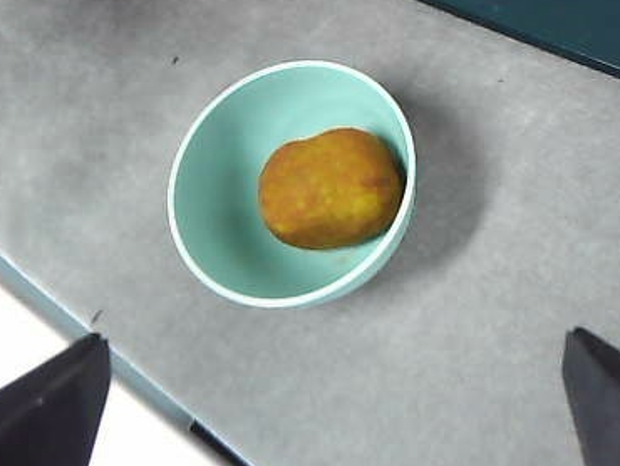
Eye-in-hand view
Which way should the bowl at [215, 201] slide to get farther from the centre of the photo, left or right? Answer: left
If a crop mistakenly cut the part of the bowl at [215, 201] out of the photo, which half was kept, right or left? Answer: right
